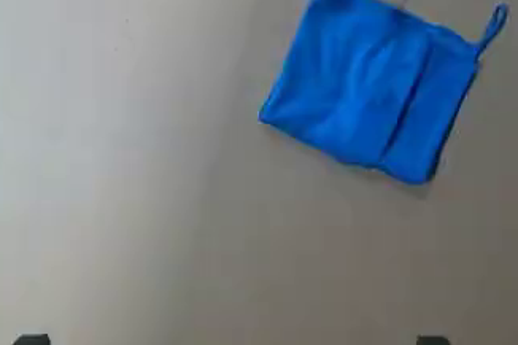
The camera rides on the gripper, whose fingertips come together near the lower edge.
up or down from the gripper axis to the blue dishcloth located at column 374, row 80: up
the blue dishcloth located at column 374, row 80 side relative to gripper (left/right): right
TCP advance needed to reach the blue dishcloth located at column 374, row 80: 17.0 inches
